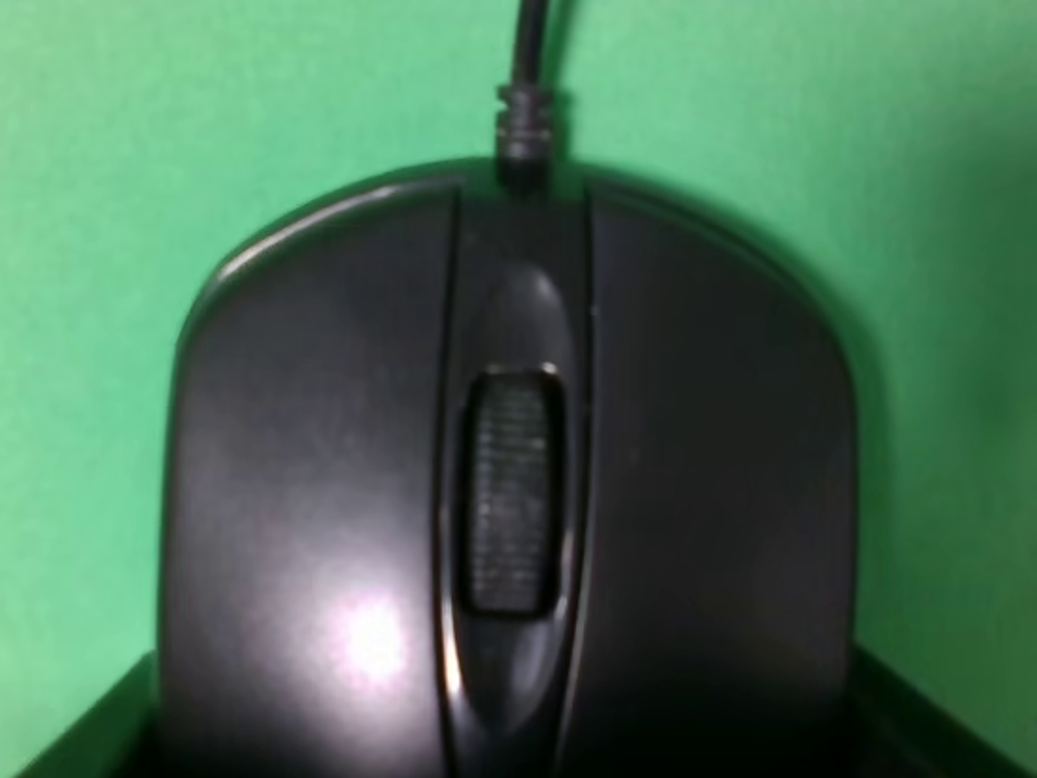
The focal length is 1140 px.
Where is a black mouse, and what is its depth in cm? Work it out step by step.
Location: (510, 503)
Endpoints: (173, 416), (854, 448)
Apparent size = sqrt((854 - 173)**2 + (448 - 416)**2) = 682 px
True size ~ 5.5 cm
Distance = focal length * true size / apparent size = 1140 * 5.5 / 682 = 9.2 cm
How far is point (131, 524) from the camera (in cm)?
12.3
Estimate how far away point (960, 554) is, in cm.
12.4
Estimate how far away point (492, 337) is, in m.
0.089
